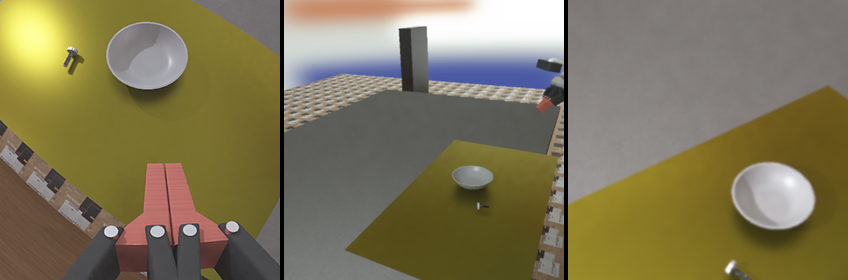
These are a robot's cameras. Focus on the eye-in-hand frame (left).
Is the target, the bolt seen at column 70, row 55, left or right of where the fingers are?
Answer: left
If the end effector travels 200 mm straight along where it's pointed, does it stop short of the bolt seen at column 70, row 55? (yes/no)
Answer: yes
How far away from the viewer does the bowl seen at column 147, row 55 sit? In millimetres, please.
Answer: 371 mm
